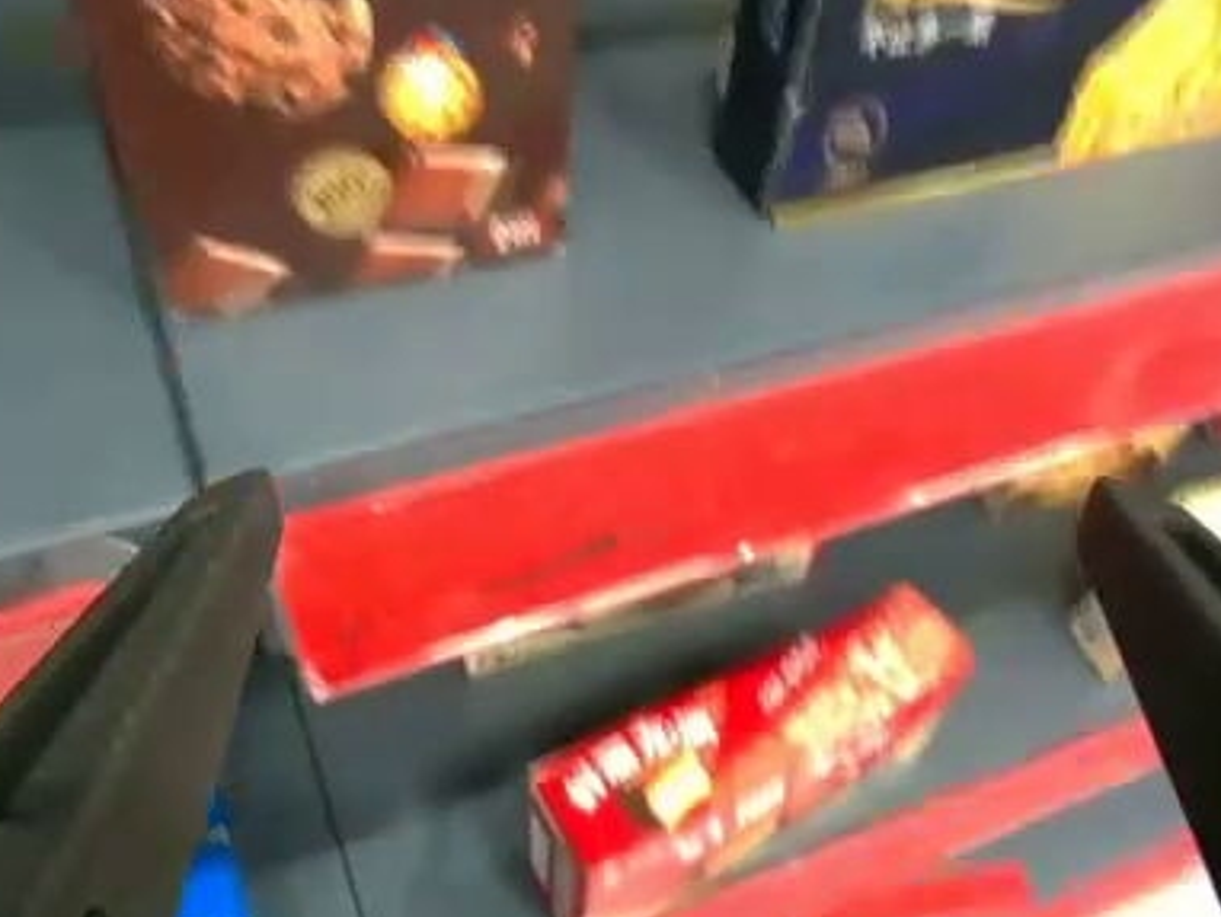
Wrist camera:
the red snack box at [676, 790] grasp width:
0.076 m.
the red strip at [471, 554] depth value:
0.198 m.
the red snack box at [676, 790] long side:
0.236 m.
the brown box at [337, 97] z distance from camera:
0.180 m.
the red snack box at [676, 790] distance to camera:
0.468 m.
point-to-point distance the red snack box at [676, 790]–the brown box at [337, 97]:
0.352 m.
